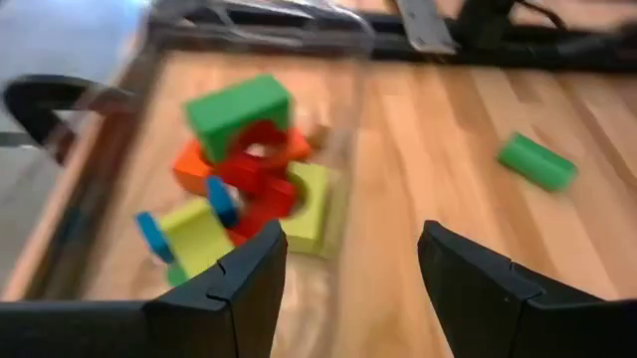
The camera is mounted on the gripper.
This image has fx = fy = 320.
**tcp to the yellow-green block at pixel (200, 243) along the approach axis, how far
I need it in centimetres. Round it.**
approx. 5 cm

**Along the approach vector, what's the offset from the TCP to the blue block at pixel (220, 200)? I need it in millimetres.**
approx. 88 mm

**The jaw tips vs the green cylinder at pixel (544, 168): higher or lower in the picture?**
lower

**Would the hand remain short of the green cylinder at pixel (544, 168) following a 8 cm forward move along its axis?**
yep

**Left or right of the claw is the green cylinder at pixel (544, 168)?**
right

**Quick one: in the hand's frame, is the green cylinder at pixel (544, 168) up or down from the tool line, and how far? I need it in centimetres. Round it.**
3 cm down

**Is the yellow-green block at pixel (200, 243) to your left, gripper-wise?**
yep

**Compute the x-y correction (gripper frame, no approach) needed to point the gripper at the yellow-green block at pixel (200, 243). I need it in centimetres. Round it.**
7 cm left, then 3 cm down

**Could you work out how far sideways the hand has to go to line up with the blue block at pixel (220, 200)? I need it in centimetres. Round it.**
7 cm left

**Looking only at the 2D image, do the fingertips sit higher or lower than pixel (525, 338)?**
higher

